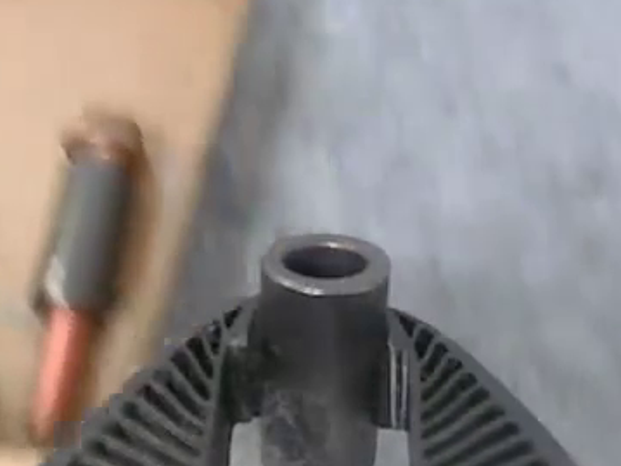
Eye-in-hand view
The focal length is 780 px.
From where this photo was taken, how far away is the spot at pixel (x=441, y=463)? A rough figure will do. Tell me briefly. The camera depth at the spot at pixel (x=441, y=463) is 94mm.
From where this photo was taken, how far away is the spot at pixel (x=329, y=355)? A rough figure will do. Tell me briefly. The camera depth at the spot at pixel (x=329, y=355) is 111mm.
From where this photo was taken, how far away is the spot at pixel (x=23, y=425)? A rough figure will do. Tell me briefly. The camera depth at the spot at pixel (x=23, y=425) is 182mm.
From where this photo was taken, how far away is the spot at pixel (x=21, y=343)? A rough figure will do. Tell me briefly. The camera depth at the spot at pixel (x=21, y=343) is 191mm.
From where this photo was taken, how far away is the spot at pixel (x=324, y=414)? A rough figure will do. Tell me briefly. The camera depth at the spot at pixel (x=324, y=414) is 115mm.
